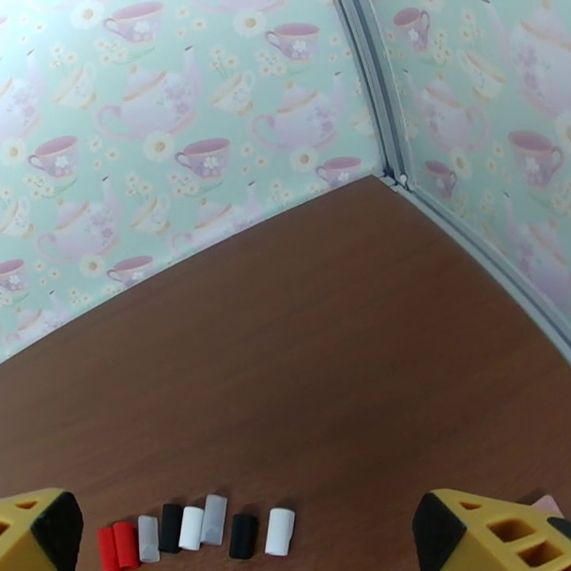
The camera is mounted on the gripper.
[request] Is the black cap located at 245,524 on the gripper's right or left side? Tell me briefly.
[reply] Left!
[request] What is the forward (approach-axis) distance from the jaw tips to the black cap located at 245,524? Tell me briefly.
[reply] The black cap located at 245,524: 9.0 cm.
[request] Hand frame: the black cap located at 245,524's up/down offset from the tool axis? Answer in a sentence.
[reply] You need 15.0 cm down.
